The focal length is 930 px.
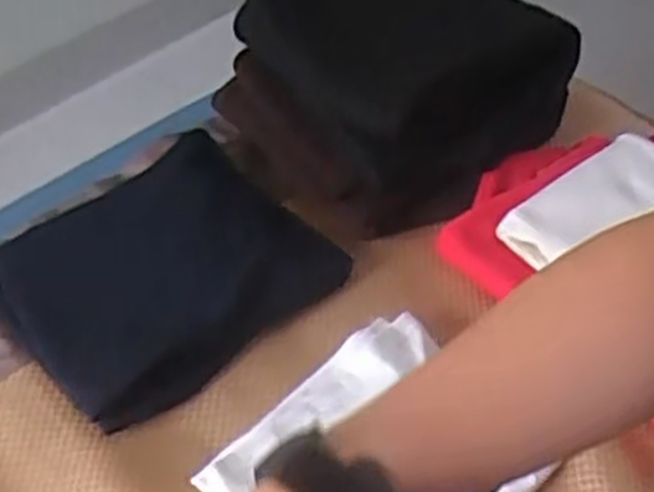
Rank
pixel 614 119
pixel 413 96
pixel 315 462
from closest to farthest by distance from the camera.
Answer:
pixel 315 462 < pixel 413 96 < pixel 614 119

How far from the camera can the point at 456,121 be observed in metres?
0.79

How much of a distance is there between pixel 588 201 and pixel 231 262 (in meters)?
0.30

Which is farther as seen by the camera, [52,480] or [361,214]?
[361,214]

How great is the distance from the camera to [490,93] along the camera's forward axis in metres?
0.79

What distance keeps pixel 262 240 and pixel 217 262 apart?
44mm

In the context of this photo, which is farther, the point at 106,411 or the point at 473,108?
the point at 473,108

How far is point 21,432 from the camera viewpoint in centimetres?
71.5

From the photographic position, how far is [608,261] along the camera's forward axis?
14.52 inches

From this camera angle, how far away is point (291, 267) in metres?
0.78

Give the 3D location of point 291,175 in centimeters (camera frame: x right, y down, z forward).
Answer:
(-3.1, -6.1, 81.5)

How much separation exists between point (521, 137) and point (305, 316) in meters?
0.26

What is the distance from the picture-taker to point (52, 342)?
2.401 ft

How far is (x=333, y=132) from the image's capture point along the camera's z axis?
766mm

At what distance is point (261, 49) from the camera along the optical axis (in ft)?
2.67

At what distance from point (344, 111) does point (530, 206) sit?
0.566ft

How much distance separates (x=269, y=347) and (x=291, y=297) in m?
0.05

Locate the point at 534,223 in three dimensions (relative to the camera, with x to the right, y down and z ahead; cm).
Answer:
(16.9, -1.9, 74.9)

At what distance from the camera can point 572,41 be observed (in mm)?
816

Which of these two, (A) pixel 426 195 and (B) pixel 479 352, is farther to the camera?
(A) pixel 426 195

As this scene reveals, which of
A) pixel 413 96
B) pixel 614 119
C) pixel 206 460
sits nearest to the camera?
pixel 206 460

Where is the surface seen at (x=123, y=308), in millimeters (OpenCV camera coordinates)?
(-158, 49, 741)

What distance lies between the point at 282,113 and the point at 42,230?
0.764ft
